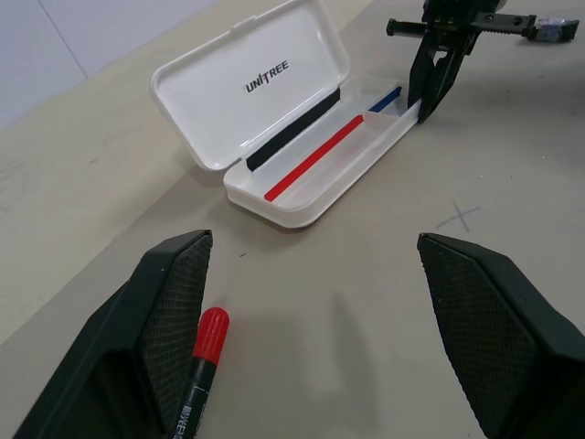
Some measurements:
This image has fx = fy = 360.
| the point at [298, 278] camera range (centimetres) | 22.1 |
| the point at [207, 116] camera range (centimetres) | 28.3 |
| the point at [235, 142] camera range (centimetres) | 29.5 |
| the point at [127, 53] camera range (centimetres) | 66.1 |
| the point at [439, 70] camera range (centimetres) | 29.3 |
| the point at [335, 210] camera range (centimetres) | 25.6 |
